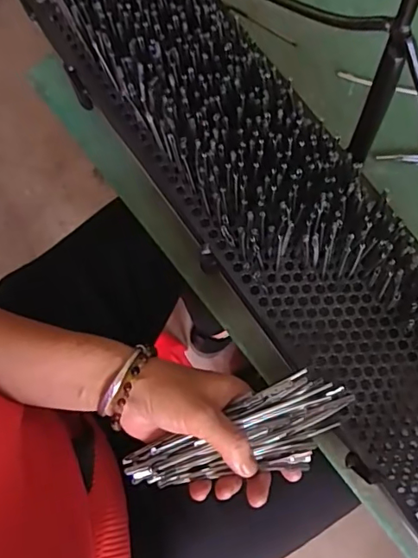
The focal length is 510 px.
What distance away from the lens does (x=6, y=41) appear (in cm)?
131.6

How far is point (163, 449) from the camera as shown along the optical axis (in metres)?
0.37

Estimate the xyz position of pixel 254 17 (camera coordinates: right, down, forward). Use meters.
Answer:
(0.052, -0.284, 0.560)

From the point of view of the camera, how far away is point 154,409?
35.4 centimetres

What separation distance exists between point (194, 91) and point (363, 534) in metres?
0.87

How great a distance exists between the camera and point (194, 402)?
1.168ft

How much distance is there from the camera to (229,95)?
0.41 meters

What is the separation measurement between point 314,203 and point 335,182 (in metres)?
0.02

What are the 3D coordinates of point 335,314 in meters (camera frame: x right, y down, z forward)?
(0.104, 0.029, 0.405)

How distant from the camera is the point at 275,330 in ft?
1.34

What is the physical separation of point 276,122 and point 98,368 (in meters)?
0.23

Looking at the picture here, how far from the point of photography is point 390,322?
0.40 m

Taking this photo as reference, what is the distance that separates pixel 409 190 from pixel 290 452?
0.29m

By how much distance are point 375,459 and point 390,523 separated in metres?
0.10

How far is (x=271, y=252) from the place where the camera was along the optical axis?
41.9 centimetres

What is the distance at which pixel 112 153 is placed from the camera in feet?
1.77

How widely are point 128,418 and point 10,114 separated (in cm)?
112.6

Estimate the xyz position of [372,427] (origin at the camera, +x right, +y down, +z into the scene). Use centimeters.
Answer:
(12.9, 11.6, 38.7)
